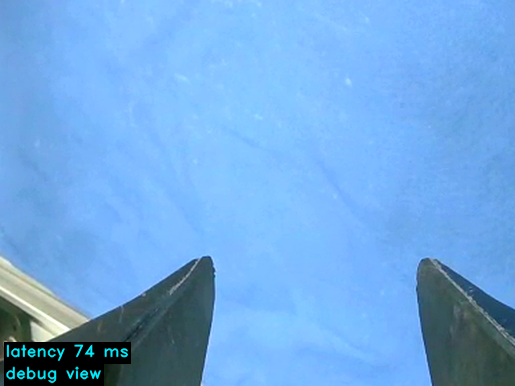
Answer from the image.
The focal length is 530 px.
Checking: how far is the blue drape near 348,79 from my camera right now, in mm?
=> approximately 251 mm
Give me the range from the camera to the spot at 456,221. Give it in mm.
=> approximately 233 mm
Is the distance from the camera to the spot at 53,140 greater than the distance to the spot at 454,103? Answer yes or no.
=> yes
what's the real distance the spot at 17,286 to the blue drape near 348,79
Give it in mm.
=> approximately 415 mm
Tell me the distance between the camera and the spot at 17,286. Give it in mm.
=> approximately 529 mm
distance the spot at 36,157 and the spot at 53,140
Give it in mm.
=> approximately 30 mm
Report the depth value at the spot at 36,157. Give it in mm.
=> approximately 440 mm
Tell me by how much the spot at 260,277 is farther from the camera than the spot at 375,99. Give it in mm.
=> approximately 74 mm
